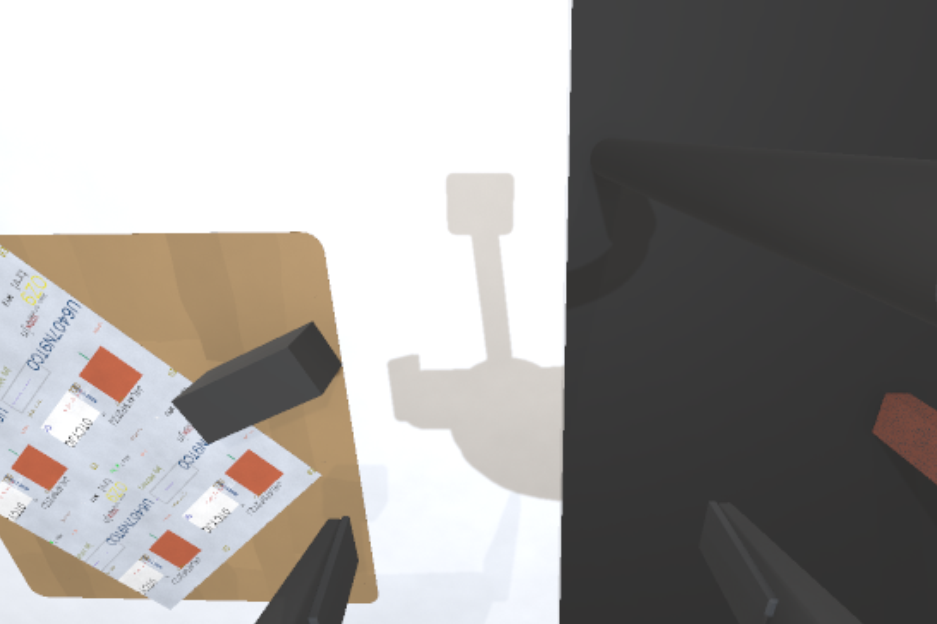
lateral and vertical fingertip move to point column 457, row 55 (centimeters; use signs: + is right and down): [-2.2, -13.2]
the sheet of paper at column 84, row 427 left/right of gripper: left
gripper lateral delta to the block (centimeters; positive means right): -13.2
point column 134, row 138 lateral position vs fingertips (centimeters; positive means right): -18.9
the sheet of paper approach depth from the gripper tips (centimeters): 16.0
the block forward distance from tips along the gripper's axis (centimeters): 12.0
